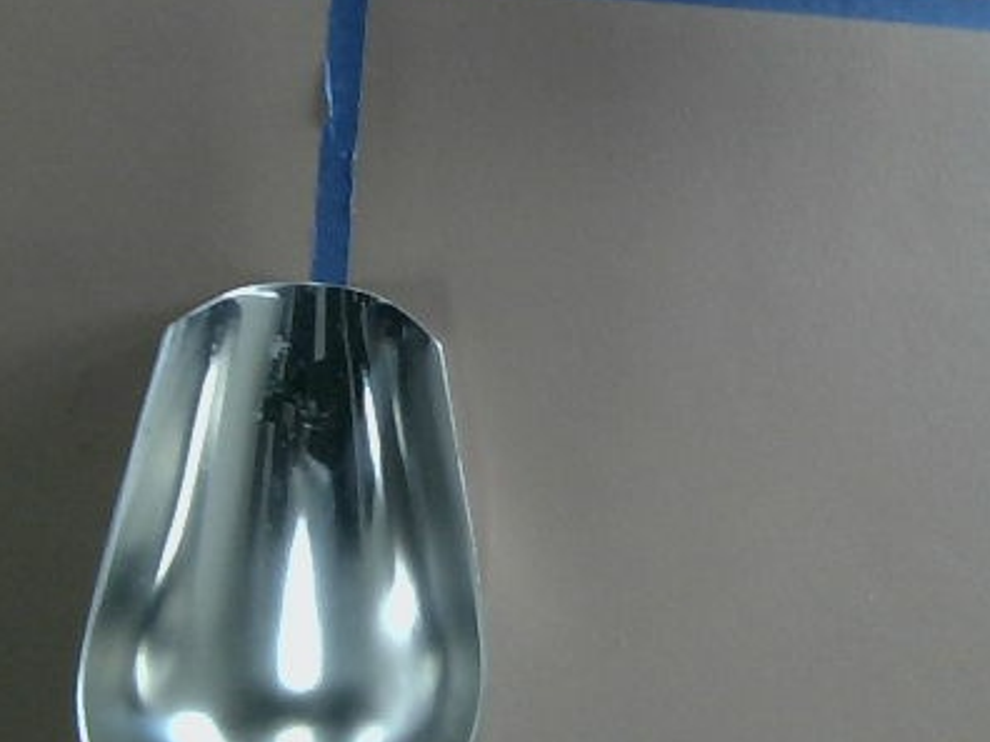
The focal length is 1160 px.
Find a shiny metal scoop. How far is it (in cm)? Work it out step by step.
Position in the image: (278, 675)
Opposite edges: (98, 588), (476, 588)
Apparent span = 476 − 98 = 378 px
True span ≈ 9.5 cm
Depth = focal length × true span ÷ apparent span = 1160 × 9.5 ÷ 378 = 29.2 cm
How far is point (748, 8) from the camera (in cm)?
32.2
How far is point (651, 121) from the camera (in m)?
0.32
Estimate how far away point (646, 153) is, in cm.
32.2
